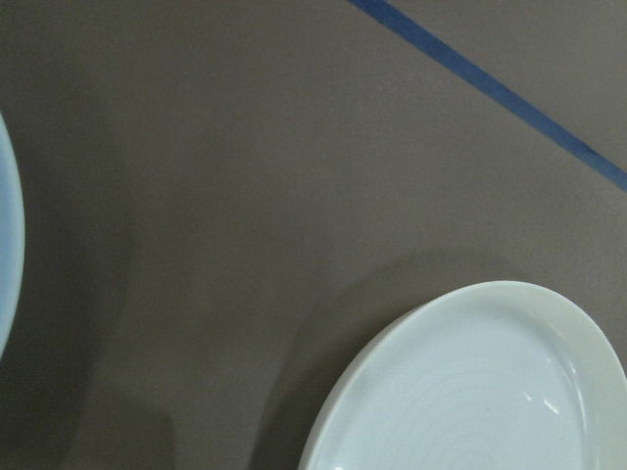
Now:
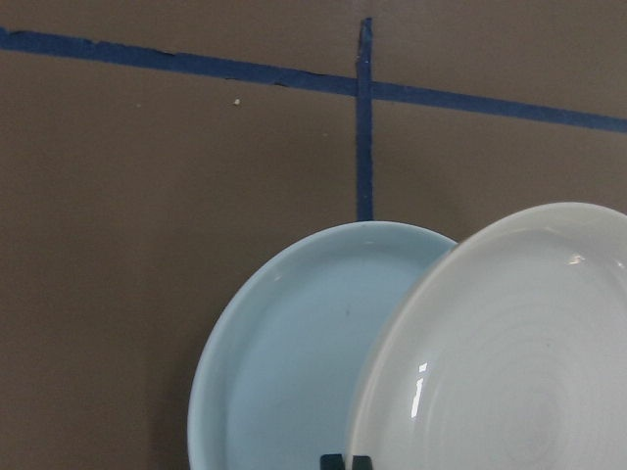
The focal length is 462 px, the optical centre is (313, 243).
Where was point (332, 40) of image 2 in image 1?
out of view
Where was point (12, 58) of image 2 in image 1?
out of view
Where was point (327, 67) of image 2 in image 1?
out of view
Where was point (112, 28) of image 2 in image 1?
out of view
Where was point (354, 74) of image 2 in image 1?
out of view
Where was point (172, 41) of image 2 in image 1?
out of view
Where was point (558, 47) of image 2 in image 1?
out of view
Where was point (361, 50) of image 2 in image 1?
out of view
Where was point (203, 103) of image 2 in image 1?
out of view
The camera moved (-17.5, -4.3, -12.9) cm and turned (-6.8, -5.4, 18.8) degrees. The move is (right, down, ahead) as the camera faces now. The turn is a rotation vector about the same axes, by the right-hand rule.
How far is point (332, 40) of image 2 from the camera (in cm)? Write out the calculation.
In image 1: out of view, so can't triangulate
Estimated depth ≈ 24.2 cm
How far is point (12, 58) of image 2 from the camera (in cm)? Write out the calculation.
In image 1: out of view, so can't triangulate
Estimated depth ≈ 19.6 cm
